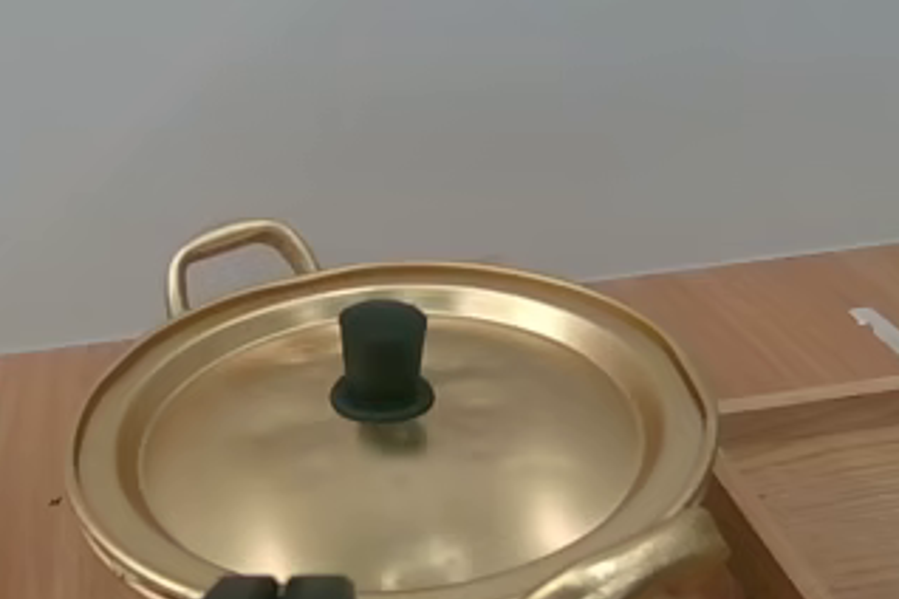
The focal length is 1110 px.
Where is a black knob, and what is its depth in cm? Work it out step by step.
Location: (383, 360)
Edges: (383, 298), (383, 425)
Span in the image = 425 - 298 = 127 px
Real span ≈ 3.3 cm
Depth = focal length · real span / span in the image = 1110 · 3.3 / 127 = 28.8 cm
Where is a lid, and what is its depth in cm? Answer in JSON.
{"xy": [394, 453], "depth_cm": 27.4}
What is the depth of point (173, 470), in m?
0.28
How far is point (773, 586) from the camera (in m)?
0.31
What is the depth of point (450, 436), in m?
0.28
